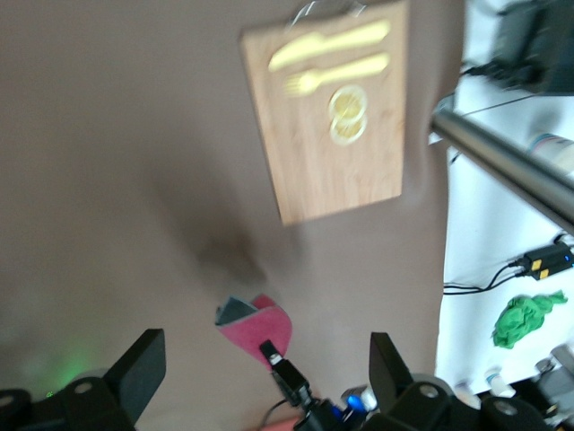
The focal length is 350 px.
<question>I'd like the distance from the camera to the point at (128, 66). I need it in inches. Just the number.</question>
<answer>18.5</answer>
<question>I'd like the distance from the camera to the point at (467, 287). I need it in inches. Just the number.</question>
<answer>36.7</answer>
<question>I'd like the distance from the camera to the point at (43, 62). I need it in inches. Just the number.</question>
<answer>17.6</answer>
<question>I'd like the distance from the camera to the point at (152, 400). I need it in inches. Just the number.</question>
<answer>36.9</answer>
